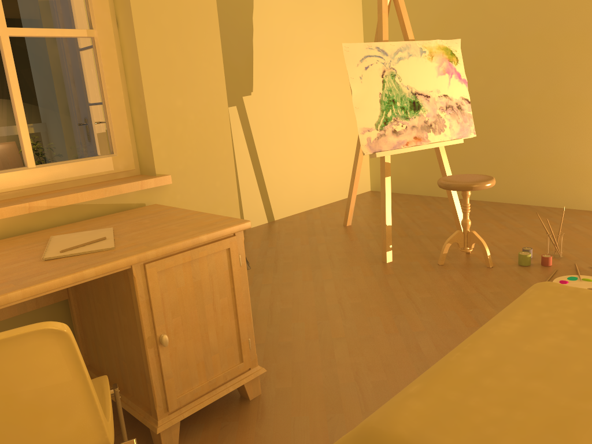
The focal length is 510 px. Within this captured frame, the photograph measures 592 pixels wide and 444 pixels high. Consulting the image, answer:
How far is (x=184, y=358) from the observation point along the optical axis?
5.82 ft

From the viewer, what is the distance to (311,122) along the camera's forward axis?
5.07 metres

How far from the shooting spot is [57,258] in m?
1.60

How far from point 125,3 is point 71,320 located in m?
1.38

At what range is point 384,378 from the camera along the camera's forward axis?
2100 mm

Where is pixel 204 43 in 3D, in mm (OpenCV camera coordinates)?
(-442, -861, 2475)

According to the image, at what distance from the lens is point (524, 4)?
14.1 ft

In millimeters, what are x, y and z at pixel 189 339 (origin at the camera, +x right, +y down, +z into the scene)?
(-370, 408, 1779)

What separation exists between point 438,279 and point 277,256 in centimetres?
121

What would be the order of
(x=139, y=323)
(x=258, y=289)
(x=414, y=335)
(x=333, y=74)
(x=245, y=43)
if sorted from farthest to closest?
(x=333, y=74)
(x=245, y=43)
(x=258, y=289)
(x=414, y=335)
(x=139, y=323)

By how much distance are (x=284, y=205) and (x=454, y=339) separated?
2794 mm

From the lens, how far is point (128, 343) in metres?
1.80

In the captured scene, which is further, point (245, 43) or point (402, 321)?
point (245, 43)

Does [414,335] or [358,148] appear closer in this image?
[414,335]

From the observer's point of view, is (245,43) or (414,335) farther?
(245,43)

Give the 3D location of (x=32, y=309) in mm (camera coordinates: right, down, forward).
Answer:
(-1019, 337, 1984)

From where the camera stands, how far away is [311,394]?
2030mm

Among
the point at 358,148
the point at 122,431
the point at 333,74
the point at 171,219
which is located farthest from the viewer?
the point at 333,74

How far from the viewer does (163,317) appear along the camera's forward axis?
1.69 m

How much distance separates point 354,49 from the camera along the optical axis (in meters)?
3.30

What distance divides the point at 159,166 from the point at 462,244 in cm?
199

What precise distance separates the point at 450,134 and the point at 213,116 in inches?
73.9

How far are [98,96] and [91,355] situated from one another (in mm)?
1128
